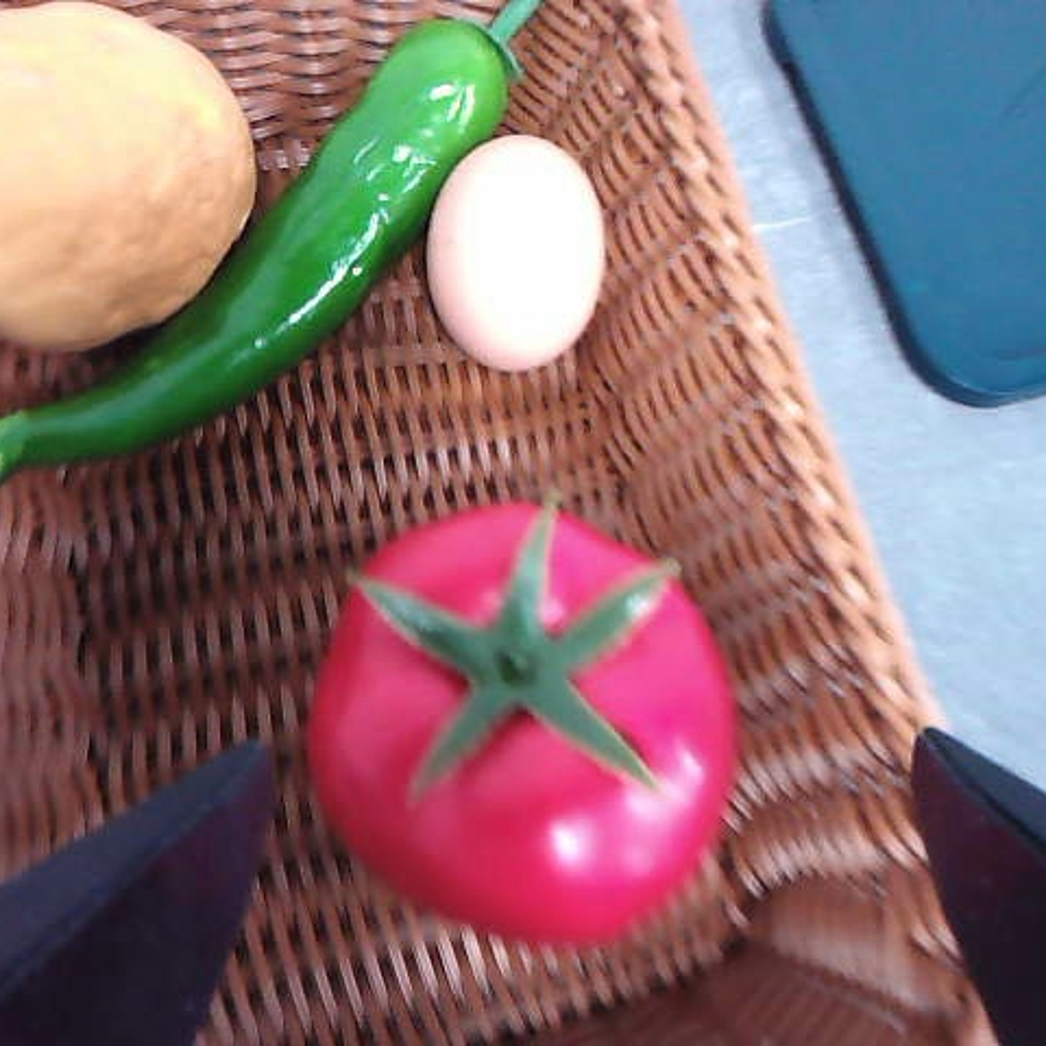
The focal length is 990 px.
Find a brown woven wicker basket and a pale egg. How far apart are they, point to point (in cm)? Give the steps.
Brown woven wicker basket: pixel (755, 467), depth ≈ 21.8 cm
Pale egg: pixel (517, 249), depth ≈ 23.2 cm
Gap in the image plane ≈ 7.5 cm
Depth gap = 23.2 − 21.8 = 1.4 cm
Straight-line distance = √(gap in the image plane² + depth gap²) = √(7.5² + 1.4²) = 7.6 cm
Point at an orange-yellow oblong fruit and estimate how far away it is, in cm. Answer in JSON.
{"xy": [59, 164], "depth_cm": 18.6}
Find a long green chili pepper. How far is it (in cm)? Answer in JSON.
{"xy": [264, 271], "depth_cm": 23.4}
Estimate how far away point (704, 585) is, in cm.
23.4
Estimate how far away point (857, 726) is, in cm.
20.0
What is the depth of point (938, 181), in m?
0.320
